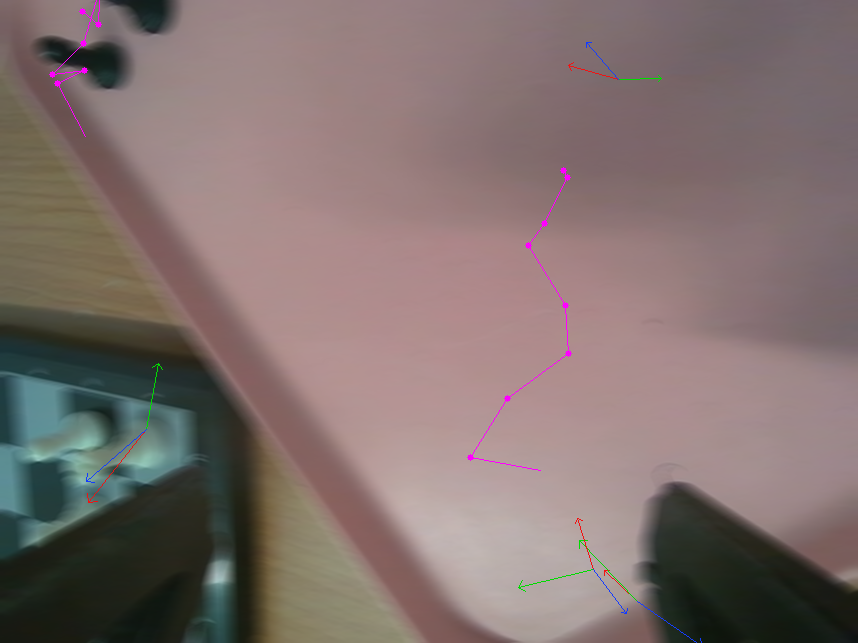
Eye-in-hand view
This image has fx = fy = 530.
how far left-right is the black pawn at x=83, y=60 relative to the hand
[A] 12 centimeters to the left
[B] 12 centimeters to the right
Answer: A
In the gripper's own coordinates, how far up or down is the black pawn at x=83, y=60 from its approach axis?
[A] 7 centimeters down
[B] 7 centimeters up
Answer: B
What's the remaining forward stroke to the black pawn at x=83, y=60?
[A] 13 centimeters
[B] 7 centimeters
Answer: A
